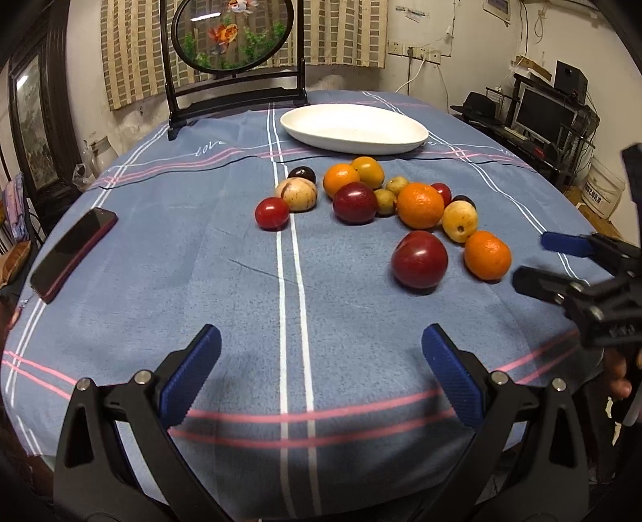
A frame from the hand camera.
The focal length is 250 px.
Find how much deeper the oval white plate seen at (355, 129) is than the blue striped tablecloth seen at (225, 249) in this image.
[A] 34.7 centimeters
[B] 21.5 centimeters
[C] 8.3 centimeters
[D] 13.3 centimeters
[B]

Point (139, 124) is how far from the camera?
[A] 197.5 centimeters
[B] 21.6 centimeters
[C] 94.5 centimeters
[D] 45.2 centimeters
[C]

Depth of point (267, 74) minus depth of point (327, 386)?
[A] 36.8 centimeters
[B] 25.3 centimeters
[A]

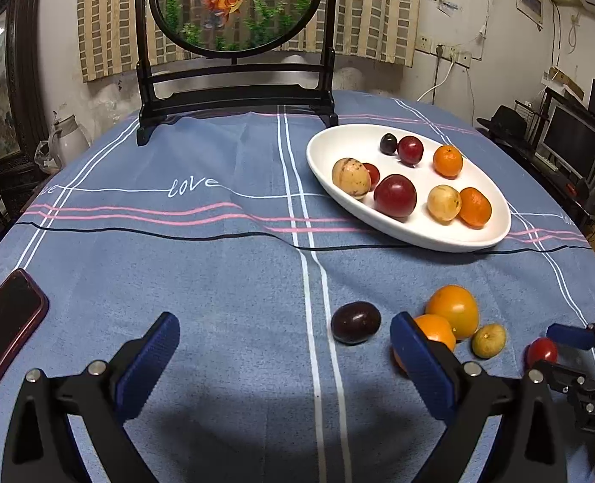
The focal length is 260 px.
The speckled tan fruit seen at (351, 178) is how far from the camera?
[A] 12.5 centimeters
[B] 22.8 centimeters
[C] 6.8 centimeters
[B]

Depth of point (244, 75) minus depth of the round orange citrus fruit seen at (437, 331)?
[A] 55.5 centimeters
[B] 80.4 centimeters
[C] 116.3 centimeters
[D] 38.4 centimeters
[B]

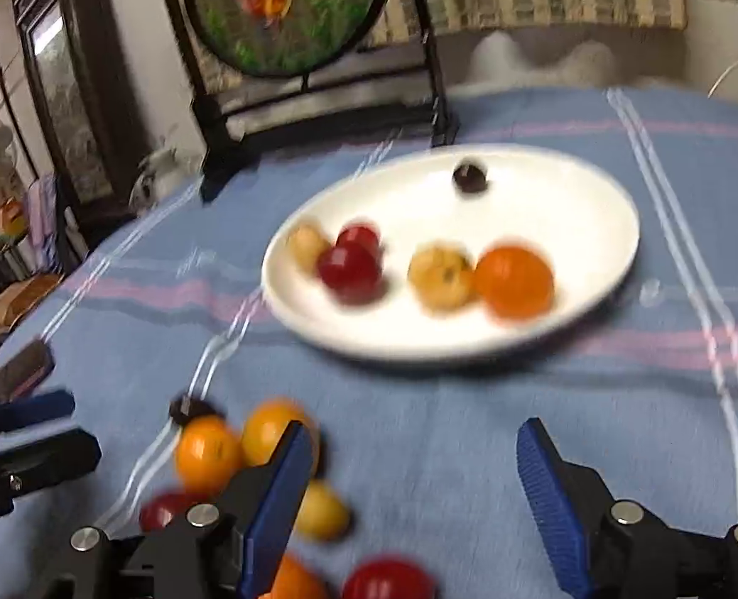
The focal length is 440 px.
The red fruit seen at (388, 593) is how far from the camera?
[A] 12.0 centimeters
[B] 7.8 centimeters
[A]

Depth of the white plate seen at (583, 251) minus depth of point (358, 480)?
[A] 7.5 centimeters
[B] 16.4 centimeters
[A]

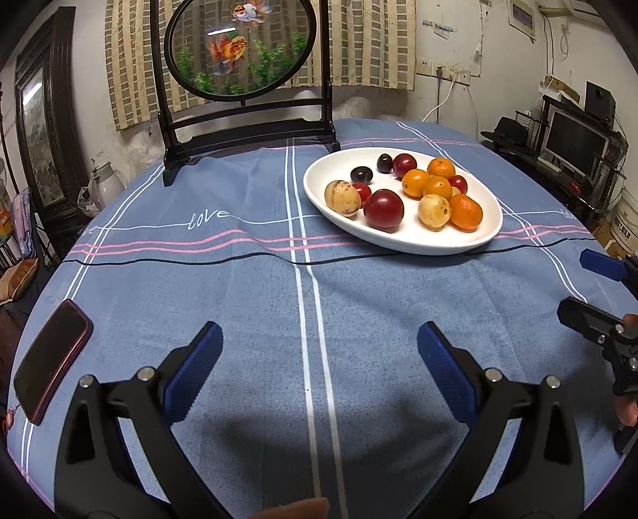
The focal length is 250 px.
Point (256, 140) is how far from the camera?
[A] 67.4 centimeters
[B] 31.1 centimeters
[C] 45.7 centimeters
[C]

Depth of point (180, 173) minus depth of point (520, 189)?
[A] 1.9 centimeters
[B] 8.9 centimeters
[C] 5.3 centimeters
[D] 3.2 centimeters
[B]

